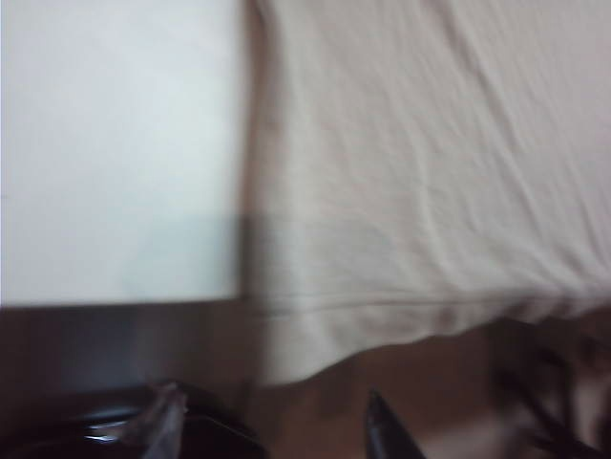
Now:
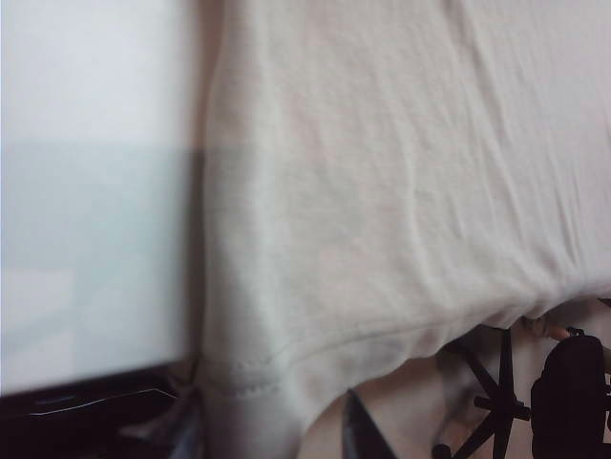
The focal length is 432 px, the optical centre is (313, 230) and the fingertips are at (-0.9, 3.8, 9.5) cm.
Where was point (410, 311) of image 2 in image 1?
[426, 286]
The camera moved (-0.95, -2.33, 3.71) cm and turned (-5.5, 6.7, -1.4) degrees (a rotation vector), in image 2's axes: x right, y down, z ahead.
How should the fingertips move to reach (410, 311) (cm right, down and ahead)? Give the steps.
In image 1: (426, 286)
Lens distortion: small
With the camera's turn undone = (426, 286) rotated by (5.5, -6.7, 1.4) degrees = (372, 245)
Disparity in y = 245 − 311 = -66 px
Pixels from centre = 245 − 230 = 15 px
Depth = (focal length × move down − pixels from centre × move ahead) ÷ disparity = (432 × (-2.33) − 15 × 3.71) ÷ (-66) = (-1006.56 − 55.65) ÷ (-66) = -1062.21 ÷ (-66) = 16.1 cm
Right of the camera = (x − centre x) × depth ÷ focal length = (410 − 313) × 16.1 ÷ 432 = 3.6 cm
Down from the camera = (y − centre y) × depth ÷ focal length = (311 − 230) × 16.1 ÷ 432 = 3.0 cm
From the fingertips = (right, down, depth) − fingertips = (3.6, 3.0, 16.1) − (-0.9, 3.8, 9.5) = (4.5, -0.8, 6.6) cm
Would closing now pinch that exact spot? no
